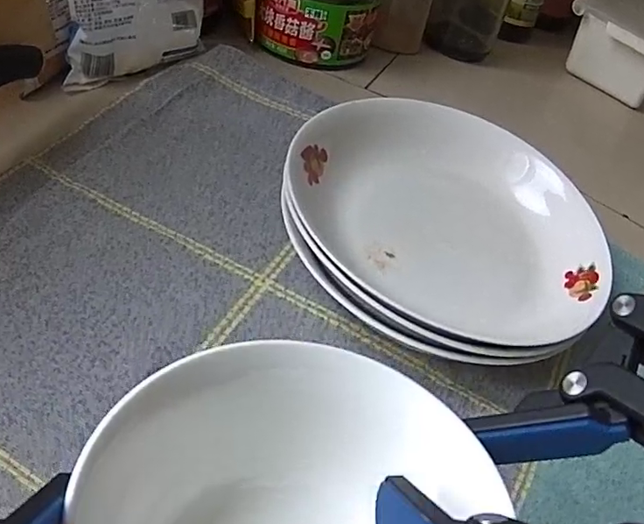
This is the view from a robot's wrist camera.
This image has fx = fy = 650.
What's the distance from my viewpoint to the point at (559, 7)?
0.641 m
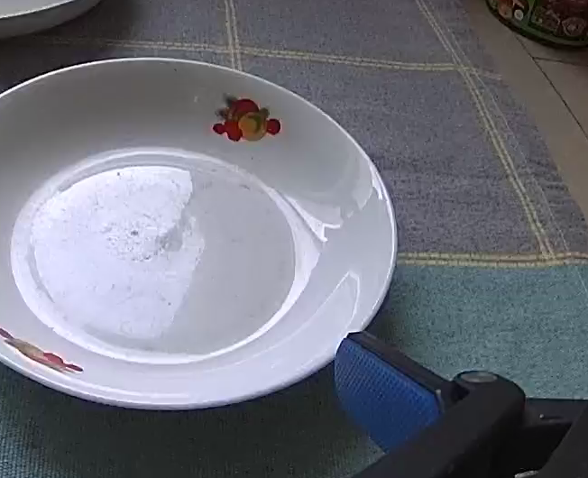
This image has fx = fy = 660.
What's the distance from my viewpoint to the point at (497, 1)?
0.474 m
